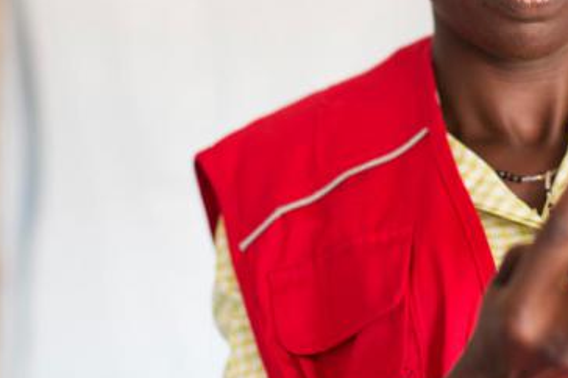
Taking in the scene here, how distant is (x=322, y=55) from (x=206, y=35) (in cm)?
20

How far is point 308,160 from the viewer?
1.10 m

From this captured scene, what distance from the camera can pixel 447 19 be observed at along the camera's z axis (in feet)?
3.28

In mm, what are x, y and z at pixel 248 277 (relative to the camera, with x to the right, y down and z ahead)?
(-28, 72, 1048)

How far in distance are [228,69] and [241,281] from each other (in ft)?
3.90

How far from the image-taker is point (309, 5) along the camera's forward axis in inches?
85.2

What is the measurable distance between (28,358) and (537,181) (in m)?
1.47

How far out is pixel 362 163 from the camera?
1.07 metres

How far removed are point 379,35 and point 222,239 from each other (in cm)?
111

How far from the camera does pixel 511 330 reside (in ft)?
2.12

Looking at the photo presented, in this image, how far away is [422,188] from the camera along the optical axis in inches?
40.0

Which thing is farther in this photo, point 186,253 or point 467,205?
point 186,253

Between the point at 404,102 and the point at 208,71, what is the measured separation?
3.77 ft

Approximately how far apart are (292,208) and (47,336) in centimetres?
131

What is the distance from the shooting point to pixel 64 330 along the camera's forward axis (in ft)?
7.47

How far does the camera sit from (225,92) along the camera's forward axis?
221 cm

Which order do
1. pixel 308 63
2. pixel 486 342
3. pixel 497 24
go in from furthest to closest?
pixel 308 63
pixel 497 24
pixel 486 342

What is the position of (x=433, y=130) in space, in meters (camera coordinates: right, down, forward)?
(0.12, -0.05, 1.04)

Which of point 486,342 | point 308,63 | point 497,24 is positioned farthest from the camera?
point 308,63

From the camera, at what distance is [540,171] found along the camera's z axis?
102cm

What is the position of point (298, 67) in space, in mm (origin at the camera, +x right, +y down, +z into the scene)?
(25, -209, 2183)

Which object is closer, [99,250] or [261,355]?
[261,355]

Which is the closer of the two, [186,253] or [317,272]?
[317,272]
